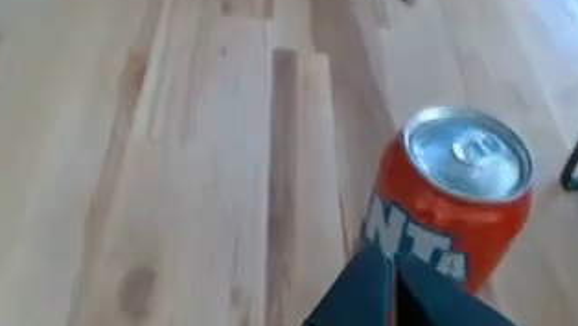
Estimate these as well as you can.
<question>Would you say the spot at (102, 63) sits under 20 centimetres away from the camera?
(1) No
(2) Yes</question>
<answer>(1) No</answer>
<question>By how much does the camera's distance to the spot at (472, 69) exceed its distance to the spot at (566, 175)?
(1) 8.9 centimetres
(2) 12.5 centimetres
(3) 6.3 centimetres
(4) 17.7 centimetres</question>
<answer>(1) 8.9 centimetres</answer>
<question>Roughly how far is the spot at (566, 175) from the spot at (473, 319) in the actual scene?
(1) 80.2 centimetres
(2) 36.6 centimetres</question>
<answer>(2) 36.6 centimetres</answer>
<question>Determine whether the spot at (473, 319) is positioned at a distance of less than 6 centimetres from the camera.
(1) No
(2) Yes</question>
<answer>(1) No</answer>
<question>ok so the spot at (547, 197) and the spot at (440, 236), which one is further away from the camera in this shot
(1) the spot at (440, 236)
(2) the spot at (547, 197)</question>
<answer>(2) the spot at (547, 197)</answer>
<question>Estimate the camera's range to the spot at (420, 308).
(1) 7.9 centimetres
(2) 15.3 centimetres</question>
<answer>(1) 7.9 centimetres</answer>
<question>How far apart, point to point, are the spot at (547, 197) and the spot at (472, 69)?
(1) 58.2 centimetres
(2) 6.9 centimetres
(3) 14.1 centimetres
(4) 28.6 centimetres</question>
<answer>(3) 14.1 centimetres</answer>
